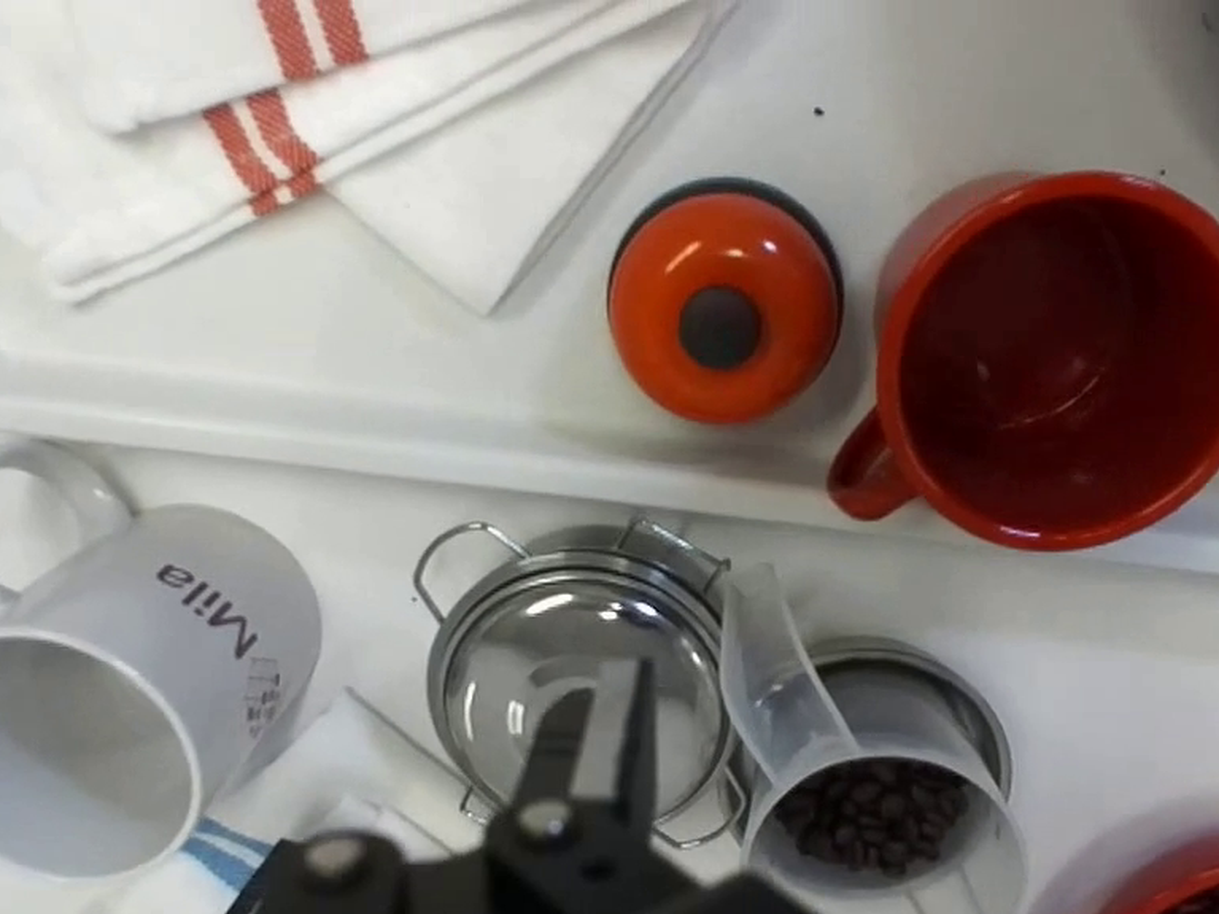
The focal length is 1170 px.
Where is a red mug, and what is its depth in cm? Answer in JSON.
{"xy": [1075, 363], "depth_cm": 35.8}
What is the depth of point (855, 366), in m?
0.36
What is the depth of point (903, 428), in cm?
28.0
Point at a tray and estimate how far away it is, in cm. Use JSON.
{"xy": [366, 437], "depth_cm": 35.7}
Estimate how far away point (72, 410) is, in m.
0.35
